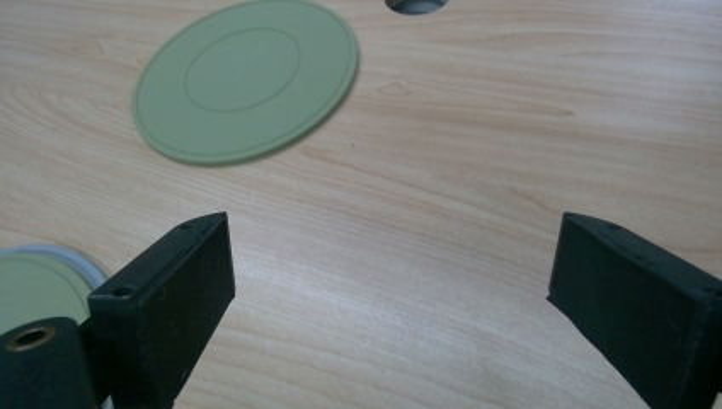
**Question:** I'm trying to tell which is farther from the camera, the spot at column 89, row 55 or the spot at column 395, row 63.
**Answer:** The spot at column 89, row 55.

**Question:** I want the one farther from the camera, the spot at column 377, row 283 or the spot at column 380, row 166.
**Answer:** The spot at column 380, row 166.

**Question:** Find the distance between the spot at column 155, row 159 and the spot at column 206, row 91.
**Answer:** 5.9cm.

**Question:** How far is the spot at column 380, row 166 to the spot at column 89, row 55?
**Answer:** 26.9cm.

**Question:** Can you tell how far the spot at column 206, row 91 is from the camera?
**Answer:** 25.4cm.

**Question:** Please estimate how far the spot at column 377, row 283 lies from the spot at column 201, row 213.
**Answer:** 10.7cm.

